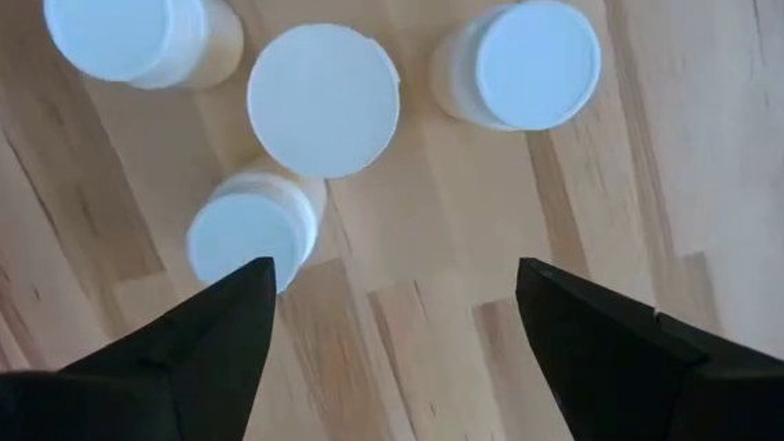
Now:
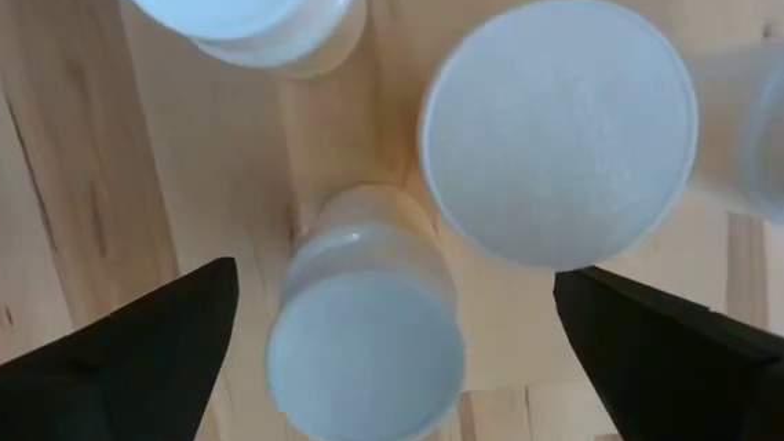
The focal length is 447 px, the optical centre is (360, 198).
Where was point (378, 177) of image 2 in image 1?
hidden
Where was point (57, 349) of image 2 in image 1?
on the gripper
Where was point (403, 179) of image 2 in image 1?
hidden
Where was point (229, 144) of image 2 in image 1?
[170, 141]
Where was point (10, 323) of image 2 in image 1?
[38, 299]
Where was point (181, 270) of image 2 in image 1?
[153, 238]
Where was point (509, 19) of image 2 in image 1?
[283, 39]
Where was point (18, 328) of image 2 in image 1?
[44, 302]
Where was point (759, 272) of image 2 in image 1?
[557, 168]
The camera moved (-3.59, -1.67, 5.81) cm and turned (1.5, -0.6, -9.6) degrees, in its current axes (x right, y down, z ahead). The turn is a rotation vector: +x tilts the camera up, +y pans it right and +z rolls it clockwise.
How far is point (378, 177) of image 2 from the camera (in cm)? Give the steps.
Match in image 1: hidden, so can't triangulate
Depth by eye ≈ 14.1 cm
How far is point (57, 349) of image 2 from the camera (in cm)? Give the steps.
Match in image 1: it moves with the camera, so can't triangulate
Depth by eye ≈ 6.3 cm
